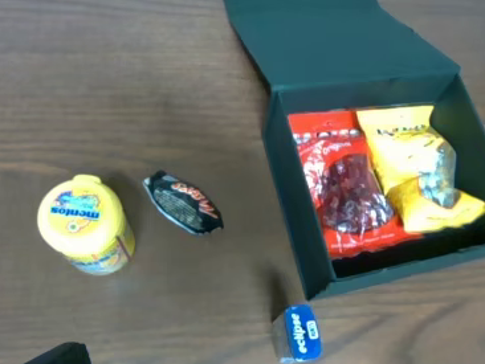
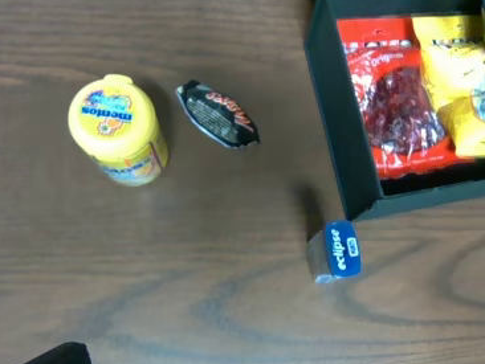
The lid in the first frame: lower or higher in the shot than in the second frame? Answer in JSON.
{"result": "lower"}
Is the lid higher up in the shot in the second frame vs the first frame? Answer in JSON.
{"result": "yes"}
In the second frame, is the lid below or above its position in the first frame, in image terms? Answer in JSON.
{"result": "above"}
